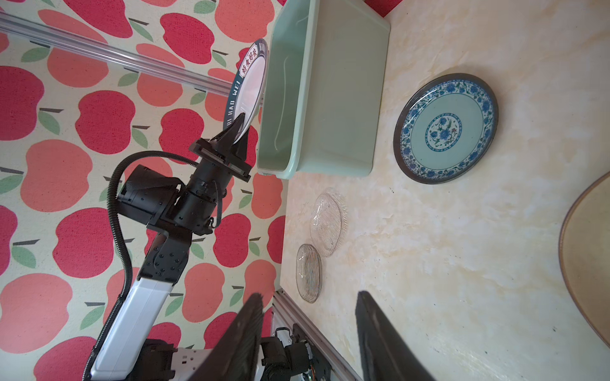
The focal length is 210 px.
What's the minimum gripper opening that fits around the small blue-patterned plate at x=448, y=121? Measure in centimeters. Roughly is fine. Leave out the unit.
14
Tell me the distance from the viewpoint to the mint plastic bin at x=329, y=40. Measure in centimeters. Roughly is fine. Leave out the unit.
36
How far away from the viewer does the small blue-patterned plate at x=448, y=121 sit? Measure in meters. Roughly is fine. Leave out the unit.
0.32
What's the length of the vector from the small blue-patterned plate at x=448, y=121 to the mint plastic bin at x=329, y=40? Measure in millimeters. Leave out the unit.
226
